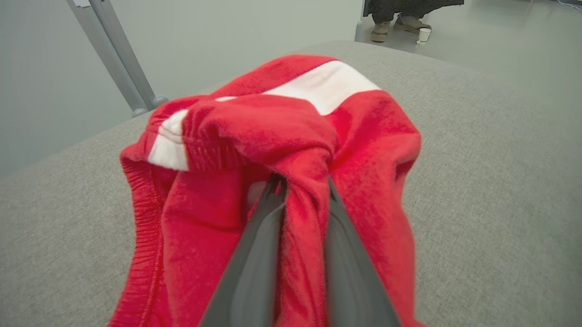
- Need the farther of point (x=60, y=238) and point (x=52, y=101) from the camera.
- point (x=52, y=101)
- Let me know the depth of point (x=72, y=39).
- ~39.3 centimeters
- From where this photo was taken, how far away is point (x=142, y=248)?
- ~13.6 centimeters
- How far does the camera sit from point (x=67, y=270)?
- ~13.6 centimeters
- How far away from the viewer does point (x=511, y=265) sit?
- ~14.3 centimeters
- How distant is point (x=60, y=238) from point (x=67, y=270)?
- ~3.1 centimeters
